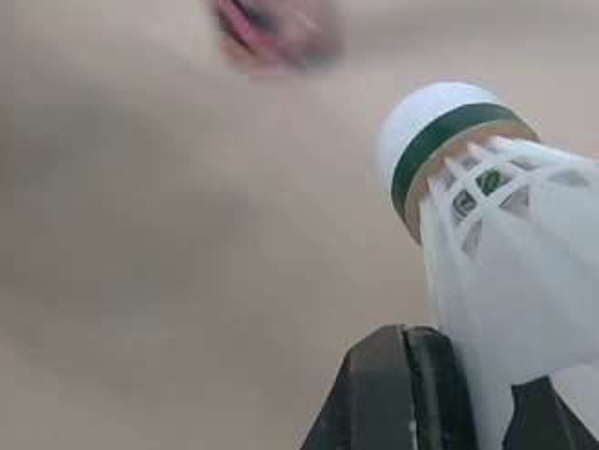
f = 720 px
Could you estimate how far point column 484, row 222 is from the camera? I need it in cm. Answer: It's about 8.9 cm away.
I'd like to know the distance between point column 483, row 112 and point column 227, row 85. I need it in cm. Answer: Best guess: 29.7 cm.
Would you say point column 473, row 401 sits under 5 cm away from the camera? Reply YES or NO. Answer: NO
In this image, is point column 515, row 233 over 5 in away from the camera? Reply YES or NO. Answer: NO
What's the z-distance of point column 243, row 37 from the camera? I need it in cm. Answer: Estimated at 38.6 cm.
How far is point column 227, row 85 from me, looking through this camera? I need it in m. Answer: Depth: 0.398 m.
